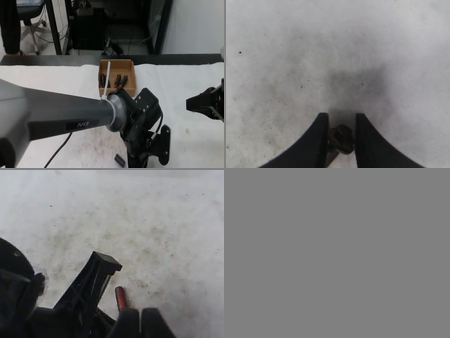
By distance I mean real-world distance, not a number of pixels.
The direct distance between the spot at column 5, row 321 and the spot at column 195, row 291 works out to 18.5 centimetres.
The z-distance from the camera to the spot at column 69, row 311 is 25.9 centimetres.
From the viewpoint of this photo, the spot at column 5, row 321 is 19.6 centimetres away.
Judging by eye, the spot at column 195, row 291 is 31.5 centimetres from the camera.
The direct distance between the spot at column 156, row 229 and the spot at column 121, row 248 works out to 4.7 centimetres.
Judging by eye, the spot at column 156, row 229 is 36.1 centimetres from the camera.
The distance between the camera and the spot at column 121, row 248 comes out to 37.8 centimetres.
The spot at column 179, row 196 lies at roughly 35.9 centimetres from the camera.
